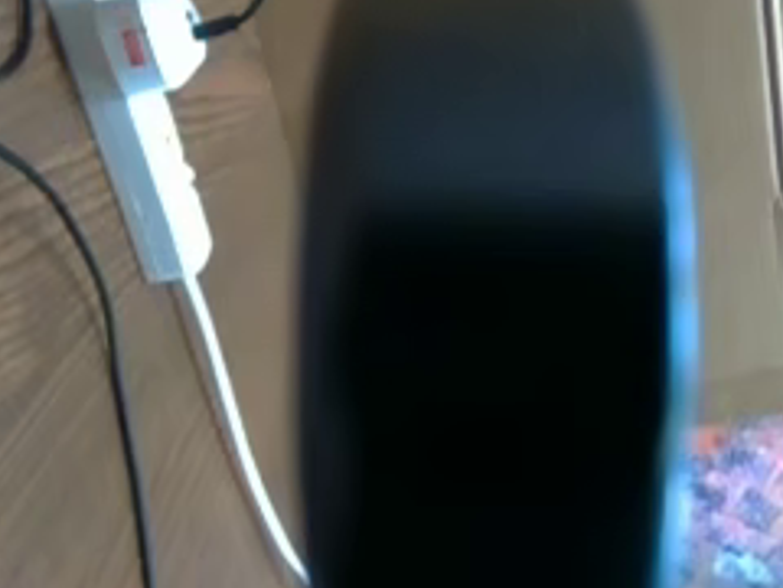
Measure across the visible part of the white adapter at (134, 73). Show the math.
Real size ≈ 6.7 cm
Edge pixels: (78, 94), (204, 49)
Apparent size = √((204 - 78)² + (94 - 49)²) = 134 px
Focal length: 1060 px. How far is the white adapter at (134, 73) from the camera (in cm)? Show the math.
Distance = focal length · real size / apparent size = 1060 · 6.7 / 134 = 53.0 cm
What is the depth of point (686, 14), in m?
0.915
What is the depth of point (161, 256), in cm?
57.4
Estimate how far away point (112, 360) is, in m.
0.521
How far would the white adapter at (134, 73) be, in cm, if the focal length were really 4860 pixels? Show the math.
Distance = focal length · real size / apparent size = 4860 · 6.7 / 134 = 243.0 cm
